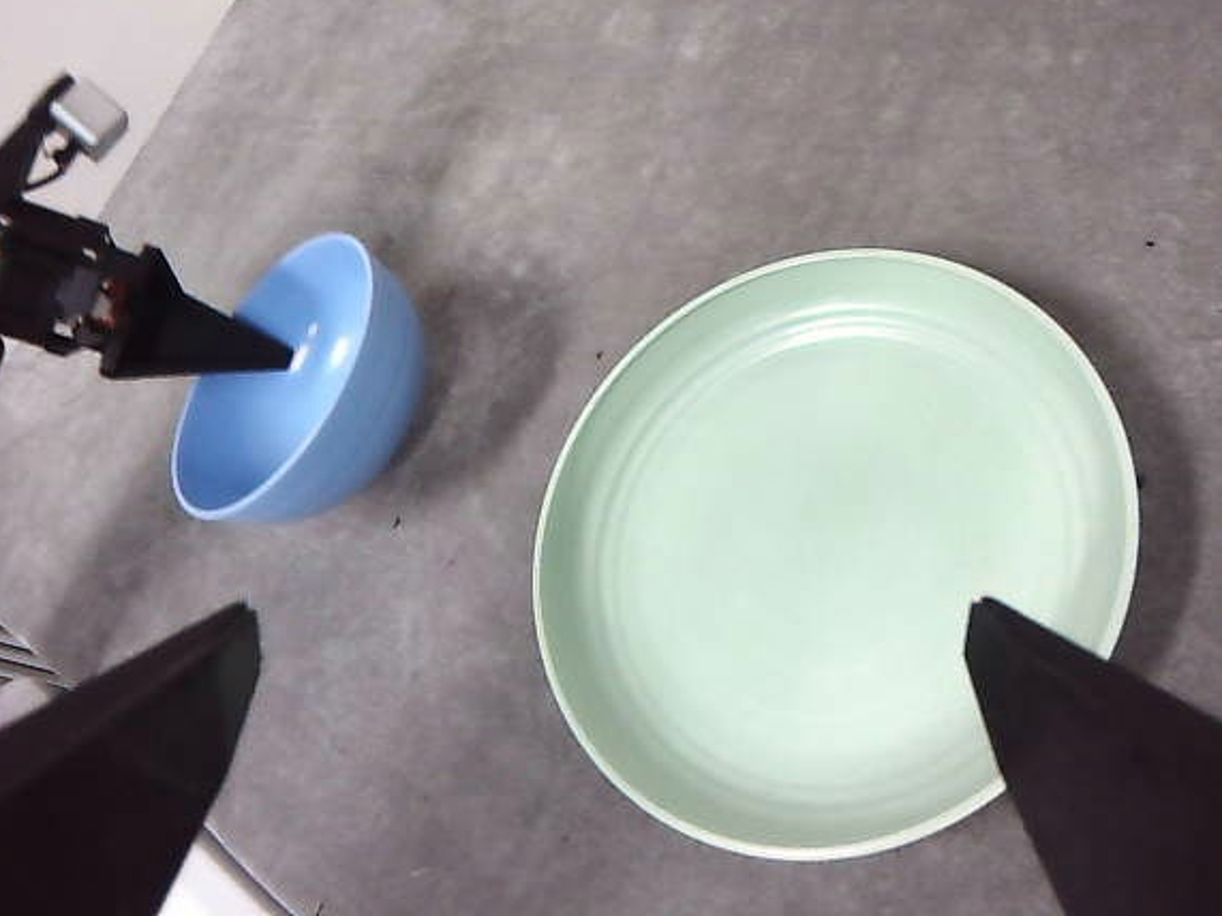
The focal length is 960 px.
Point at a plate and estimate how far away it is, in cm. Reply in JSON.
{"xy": [842, 553], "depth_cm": 31.9}
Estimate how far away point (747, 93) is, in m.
0.439
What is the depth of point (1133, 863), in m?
0.089
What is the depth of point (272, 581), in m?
0.470
